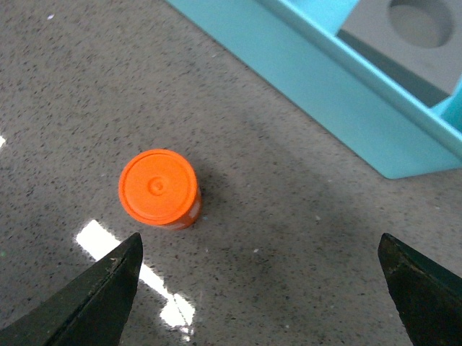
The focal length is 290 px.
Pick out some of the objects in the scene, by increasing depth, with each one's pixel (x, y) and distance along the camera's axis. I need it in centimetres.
- orange cylinder: [159, 187]; 16.6 cm
- light blue plastic bin: [294, 45]; 20.0 cm
- gray block with hole: [418, 43]; 20.9 cm

